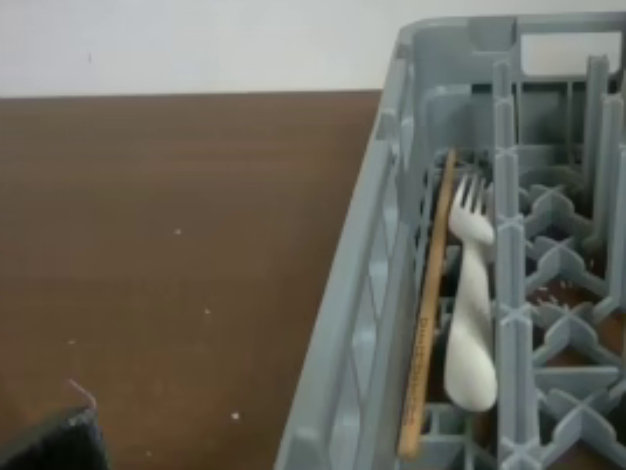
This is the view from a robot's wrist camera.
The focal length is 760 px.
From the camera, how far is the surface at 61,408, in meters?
It's about 0.384 m away.
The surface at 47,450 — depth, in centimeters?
It's 9.2 cm away.
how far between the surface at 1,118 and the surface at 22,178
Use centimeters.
It's about 14.1 cm.
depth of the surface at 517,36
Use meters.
The camera is 0.432 m from the surface at 517,36.
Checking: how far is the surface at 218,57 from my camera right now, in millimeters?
641 mm from the camera.
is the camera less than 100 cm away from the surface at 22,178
Yes.
